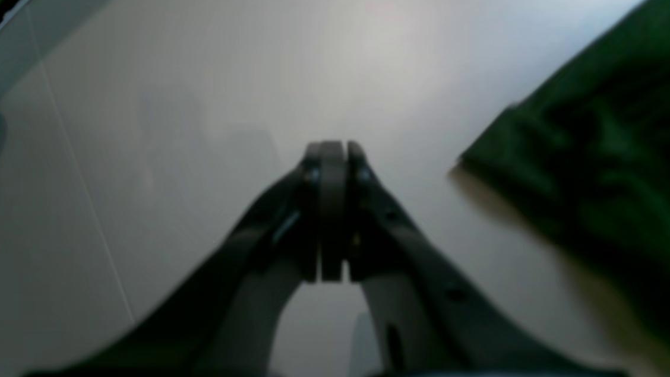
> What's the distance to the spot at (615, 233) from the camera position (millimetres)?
150 millimetres.
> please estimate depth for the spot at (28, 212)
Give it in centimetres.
27.0 centimetres.
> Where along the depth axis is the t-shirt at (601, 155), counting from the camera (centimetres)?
15.9 centimetres.
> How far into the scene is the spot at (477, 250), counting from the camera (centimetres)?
17.1 centimetres.
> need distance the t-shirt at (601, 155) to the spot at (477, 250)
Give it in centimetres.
7.5 centimetres.
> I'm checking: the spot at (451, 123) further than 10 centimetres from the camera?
Yep.
